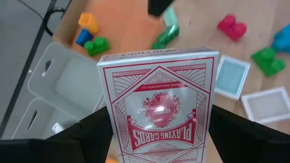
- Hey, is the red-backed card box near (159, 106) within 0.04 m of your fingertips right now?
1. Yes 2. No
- 1
